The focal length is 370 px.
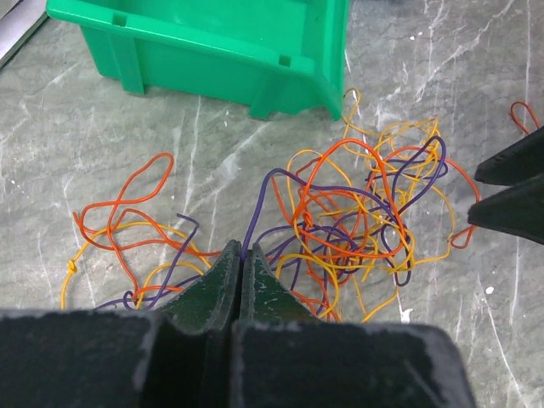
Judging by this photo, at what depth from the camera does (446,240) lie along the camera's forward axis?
0.990ft

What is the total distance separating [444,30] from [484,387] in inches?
12.12

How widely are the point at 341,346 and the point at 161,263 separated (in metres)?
0.228

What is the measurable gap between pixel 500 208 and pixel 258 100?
0.160 meters

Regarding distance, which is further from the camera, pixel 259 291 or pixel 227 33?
pixel 227 33

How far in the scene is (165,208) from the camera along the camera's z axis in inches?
9.90

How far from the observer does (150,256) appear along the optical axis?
0.799 ft

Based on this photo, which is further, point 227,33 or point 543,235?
point 227,33

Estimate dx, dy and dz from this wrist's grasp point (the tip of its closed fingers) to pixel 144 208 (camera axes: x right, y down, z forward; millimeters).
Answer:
(-77, -15, 99)

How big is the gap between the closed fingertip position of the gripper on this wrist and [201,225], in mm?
113

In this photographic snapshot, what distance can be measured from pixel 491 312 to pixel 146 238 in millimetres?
277

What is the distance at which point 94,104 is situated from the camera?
25.2cm

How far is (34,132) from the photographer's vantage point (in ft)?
0.783

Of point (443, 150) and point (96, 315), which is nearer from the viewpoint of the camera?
point (96, 315)

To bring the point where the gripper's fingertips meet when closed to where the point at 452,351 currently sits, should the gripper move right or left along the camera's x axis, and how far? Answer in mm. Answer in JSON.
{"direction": "right", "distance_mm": 27}

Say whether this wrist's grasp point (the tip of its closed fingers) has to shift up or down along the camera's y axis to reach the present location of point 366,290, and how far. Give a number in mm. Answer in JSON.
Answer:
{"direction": "down", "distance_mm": 46}

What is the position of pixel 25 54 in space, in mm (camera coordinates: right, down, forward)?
(-169, -103, 246)

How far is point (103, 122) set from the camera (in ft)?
0.823

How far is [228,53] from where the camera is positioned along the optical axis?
0.648 feet

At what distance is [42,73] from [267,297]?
249 millimetres

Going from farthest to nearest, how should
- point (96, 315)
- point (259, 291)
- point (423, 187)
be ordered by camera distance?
point (423, 187) → point (259, 291) → point (96, 315)

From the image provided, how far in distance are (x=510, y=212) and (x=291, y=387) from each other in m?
0.207

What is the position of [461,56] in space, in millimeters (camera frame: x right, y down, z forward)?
(174, -135, 340)

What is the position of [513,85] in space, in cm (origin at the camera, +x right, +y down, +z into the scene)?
(22.8, -11.2, 34.9)

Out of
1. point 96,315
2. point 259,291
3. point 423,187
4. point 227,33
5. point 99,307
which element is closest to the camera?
point 96,315

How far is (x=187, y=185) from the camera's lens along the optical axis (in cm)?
25.8

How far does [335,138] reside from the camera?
11.53 inches
